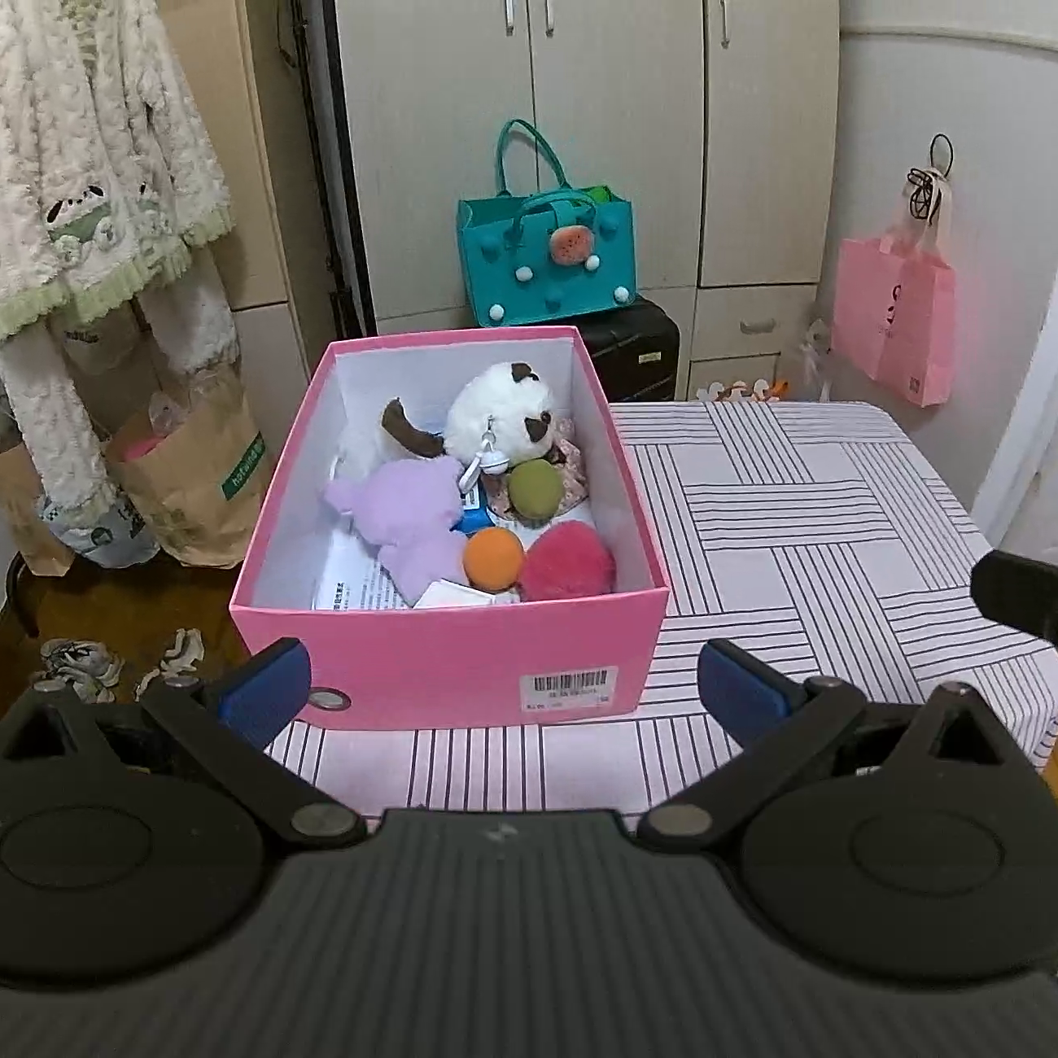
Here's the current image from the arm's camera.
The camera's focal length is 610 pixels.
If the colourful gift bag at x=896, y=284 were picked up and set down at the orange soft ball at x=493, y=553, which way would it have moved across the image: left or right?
Left

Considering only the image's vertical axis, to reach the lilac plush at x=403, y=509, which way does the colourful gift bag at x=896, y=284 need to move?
Down

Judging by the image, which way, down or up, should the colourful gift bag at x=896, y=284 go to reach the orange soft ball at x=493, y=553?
Down

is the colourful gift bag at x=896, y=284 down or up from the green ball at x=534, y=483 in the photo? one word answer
Up

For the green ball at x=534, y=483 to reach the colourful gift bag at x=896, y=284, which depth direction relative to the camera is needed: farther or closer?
Farther

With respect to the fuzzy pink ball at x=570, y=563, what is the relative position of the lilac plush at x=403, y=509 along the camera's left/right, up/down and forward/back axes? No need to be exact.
11 centimeters left, 3 centimeters up, 2 centimeters forward

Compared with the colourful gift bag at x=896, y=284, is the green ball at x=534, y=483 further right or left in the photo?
Left

